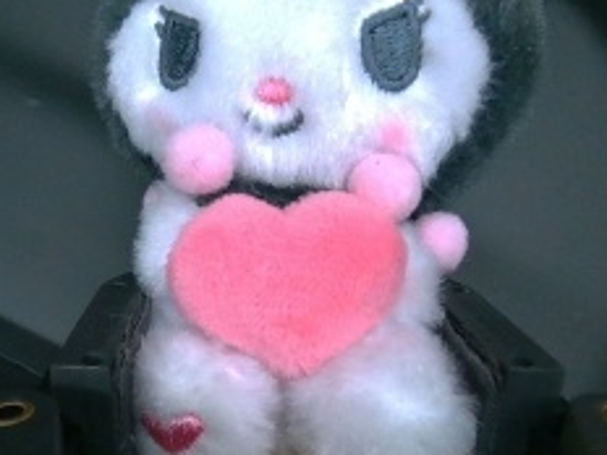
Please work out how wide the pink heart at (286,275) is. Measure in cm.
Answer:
2.4 cm
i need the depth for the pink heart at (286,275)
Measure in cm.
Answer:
6.6 cm
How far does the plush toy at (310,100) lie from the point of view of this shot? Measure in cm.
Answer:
7.0 cm
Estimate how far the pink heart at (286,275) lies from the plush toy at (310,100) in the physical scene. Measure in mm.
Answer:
22 mm
